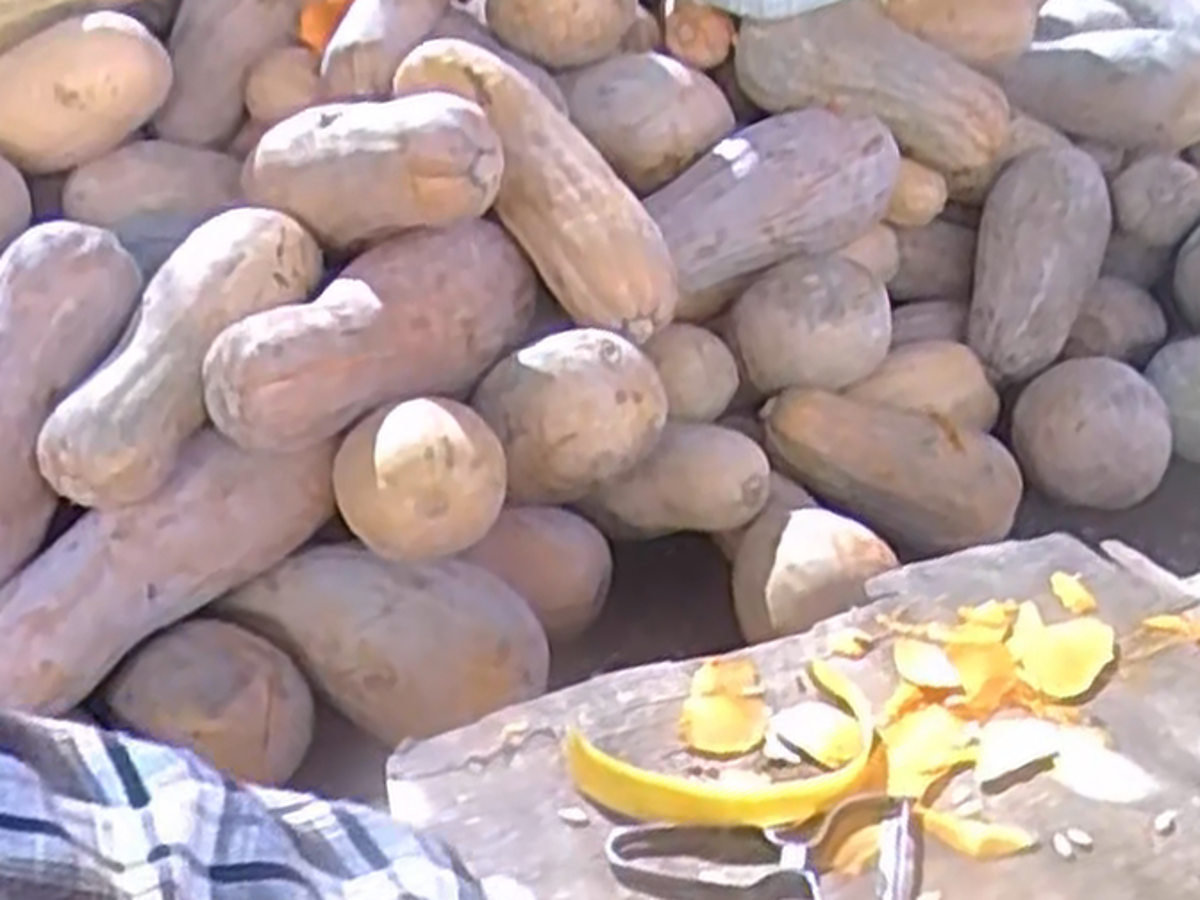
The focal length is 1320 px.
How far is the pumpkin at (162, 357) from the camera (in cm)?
122.0
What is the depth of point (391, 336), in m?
1.221
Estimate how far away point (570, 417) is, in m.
1.219
